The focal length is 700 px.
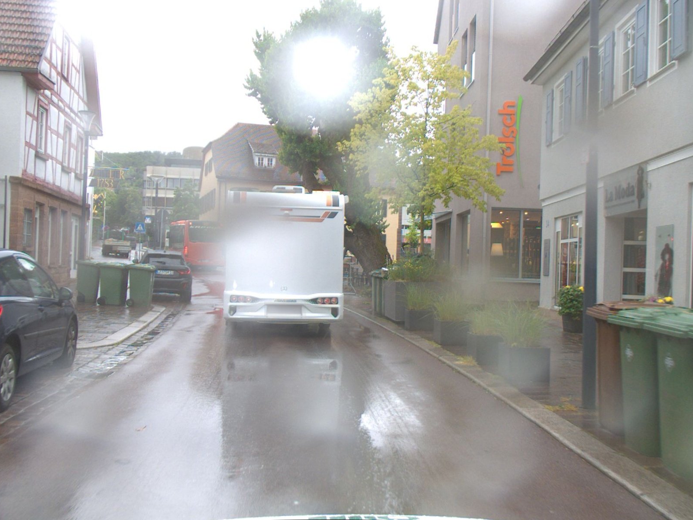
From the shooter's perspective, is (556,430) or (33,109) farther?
(33,109)

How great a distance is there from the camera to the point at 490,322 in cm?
964

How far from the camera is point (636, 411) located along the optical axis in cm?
559

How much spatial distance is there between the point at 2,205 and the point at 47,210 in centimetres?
281

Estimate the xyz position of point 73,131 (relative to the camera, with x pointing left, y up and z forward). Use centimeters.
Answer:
(941, 423, 2381)

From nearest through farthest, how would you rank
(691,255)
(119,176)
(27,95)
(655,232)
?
(691,255)
(655,232)
(27,95)
(119,176)

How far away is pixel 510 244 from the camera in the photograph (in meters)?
29.0

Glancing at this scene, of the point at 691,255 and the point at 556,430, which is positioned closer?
the point at 556,430

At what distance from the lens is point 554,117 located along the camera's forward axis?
17894 mm

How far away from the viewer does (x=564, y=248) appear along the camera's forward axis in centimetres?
1724

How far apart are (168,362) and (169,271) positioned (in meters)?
12.0

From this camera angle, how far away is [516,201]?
78.1ft

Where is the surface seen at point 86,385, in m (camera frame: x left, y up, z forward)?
(2.93, -1.36, 7.83)

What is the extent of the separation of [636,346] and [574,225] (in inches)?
511

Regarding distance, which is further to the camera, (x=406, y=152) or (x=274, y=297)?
(x=406, y=152)

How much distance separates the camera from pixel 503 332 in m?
9.97

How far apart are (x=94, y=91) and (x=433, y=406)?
901 inches

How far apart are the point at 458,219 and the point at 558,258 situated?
9793 mm

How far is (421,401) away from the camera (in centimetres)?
740

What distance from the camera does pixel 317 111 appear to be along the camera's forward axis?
2386cm

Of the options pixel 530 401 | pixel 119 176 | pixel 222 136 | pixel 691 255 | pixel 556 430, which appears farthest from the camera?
pixel 222 136

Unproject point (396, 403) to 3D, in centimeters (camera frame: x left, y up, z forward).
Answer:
(-53, -143, 735)

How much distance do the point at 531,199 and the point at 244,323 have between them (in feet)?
46.5
